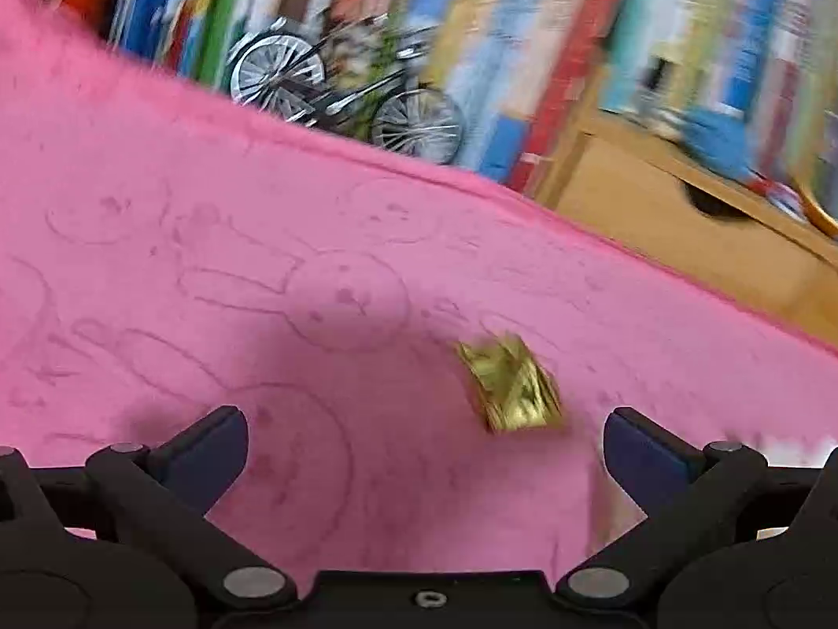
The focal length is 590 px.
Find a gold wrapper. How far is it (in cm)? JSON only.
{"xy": [518, 394], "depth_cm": 24.1}
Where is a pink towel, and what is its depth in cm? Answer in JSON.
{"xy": [60, 252], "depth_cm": 22.6}
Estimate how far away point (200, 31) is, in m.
0.399
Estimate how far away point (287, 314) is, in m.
0.253
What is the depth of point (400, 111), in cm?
42.7
